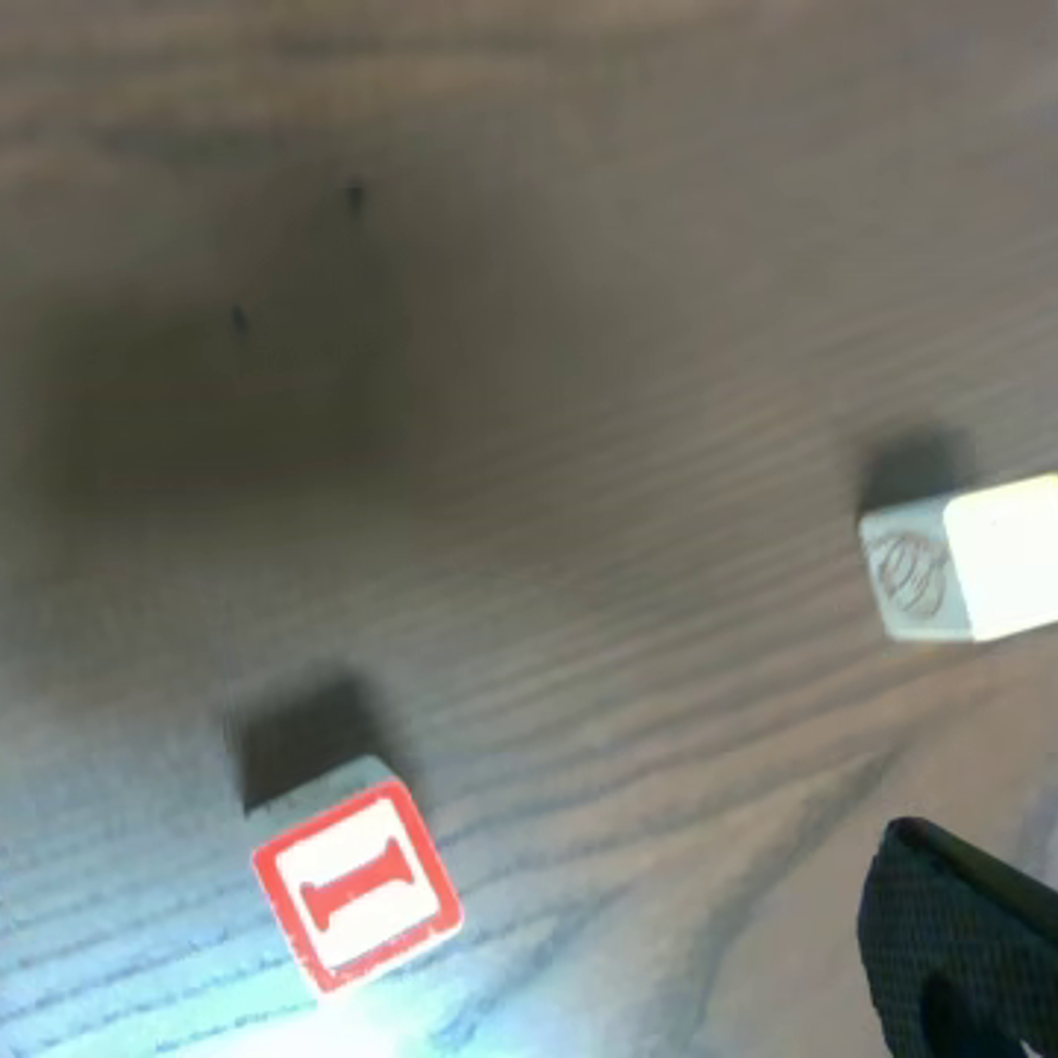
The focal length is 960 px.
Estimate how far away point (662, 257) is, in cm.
22.1
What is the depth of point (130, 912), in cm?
18.5
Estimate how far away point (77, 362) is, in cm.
19.3
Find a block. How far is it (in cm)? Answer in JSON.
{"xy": [977, 553], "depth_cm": 19.5}
